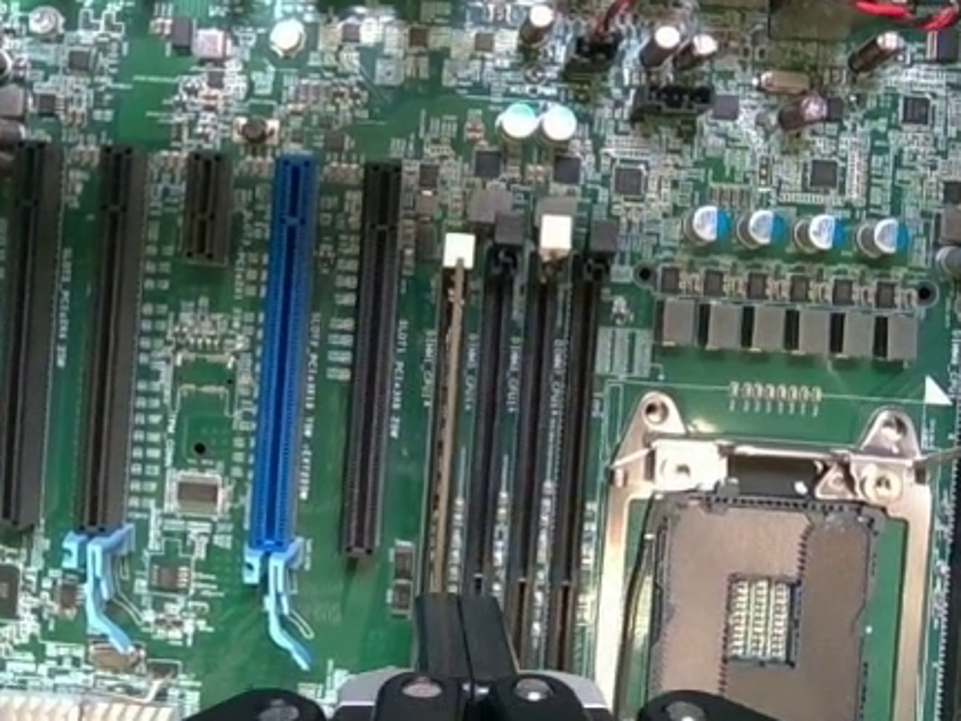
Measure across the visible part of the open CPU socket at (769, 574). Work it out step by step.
True size ≈ 7.6 cm
Opposite edges: (605, 563), (924, 586)
Size in the image = sqrt((924 - 605)^2 + (586 - 563)^2) = 320 px
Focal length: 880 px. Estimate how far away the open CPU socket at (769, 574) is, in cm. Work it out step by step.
Depth = focal length * true size / size in the image = 880 * 7.6 / 320 = 20.9 cm
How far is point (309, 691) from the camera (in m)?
0.209
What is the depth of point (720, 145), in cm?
20.8
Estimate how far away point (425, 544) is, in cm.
20.8
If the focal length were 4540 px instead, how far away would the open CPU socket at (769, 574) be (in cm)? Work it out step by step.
Depth = focal length * true size / size in the image = 4540 * 7.6 / 320 = 107.8 cm
